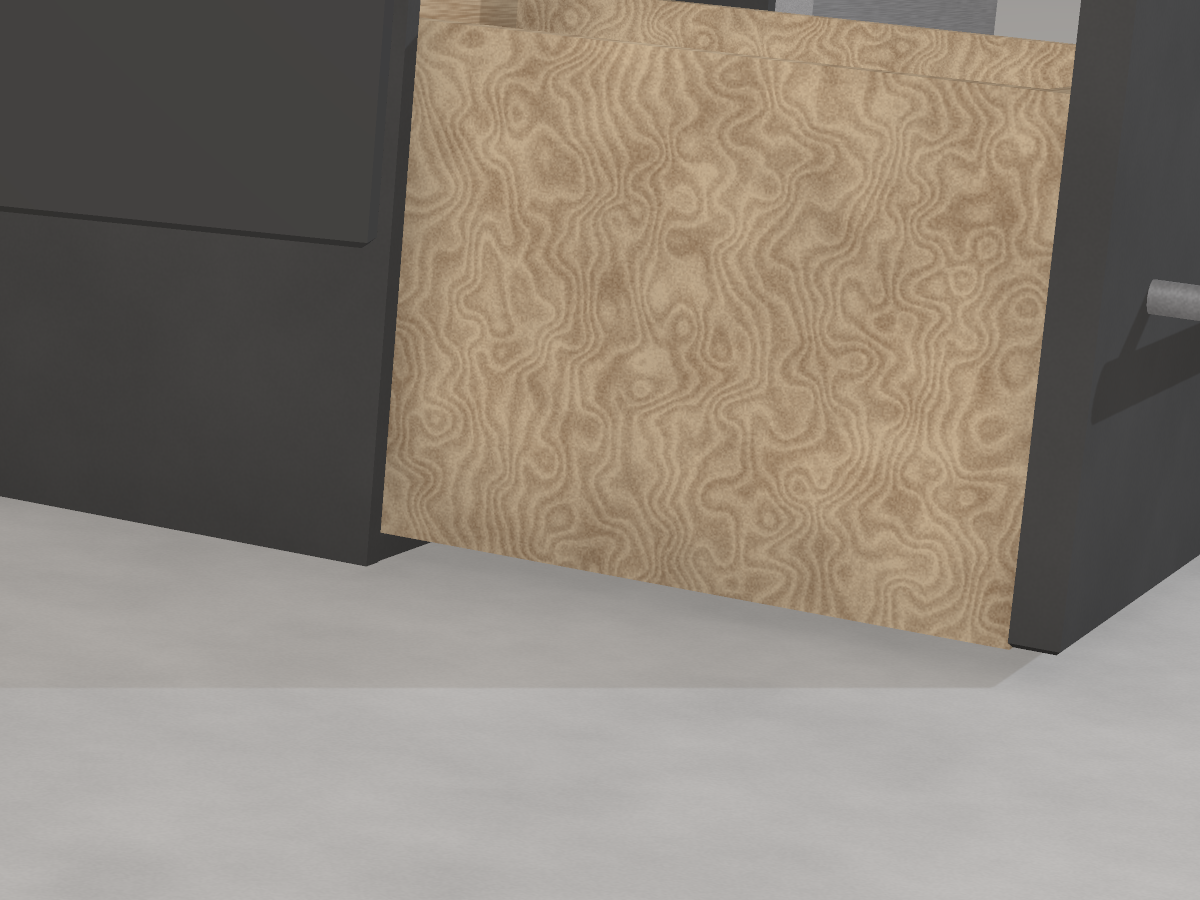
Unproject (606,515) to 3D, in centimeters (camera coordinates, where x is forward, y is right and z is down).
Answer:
(73.6, 0.2, 1.5)

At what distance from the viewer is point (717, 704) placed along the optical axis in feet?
2.155

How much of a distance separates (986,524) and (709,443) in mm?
68

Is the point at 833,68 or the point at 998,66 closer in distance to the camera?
the point at 833,68

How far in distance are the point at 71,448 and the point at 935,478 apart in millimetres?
220

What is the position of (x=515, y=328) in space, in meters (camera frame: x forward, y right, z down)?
(0.739, -0.020, -0.028)

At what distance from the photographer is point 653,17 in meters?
0.936

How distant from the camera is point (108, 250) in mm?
769

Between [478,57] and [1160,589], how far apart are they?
223 mm

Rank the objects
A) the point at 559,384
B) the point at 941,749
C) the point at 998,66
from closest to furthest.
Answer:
1. the point at 941,749
2. the point at 559,384
3. the point at 998,66

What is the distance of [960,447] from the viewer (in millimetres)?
698

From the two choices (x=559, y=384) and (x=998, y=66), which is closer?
(x=559, y=384)

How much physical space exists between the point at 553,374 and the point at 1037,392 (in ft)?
0.384

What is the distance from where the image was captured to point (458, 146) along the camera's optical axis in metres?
0.738

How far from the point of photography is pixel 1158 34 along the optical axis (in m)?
0.687

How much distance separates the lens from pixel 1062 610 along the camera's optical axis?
69.1cm

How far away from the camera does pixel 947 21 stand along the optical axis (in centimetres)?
261.9

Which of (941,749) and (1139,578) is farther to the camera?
(1139,578)

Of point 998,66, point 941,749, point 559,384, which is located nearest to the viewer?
point 941,749

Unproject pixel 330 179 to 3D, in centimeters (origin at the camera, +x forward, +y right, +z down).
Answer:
(48.2, -4.1, -4.1)

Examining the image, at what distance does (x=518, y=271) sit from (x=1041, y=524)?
137mm

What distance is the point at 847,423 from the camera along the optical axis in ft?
2.323

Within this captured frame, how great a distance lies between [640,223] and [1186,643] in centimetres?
16.4
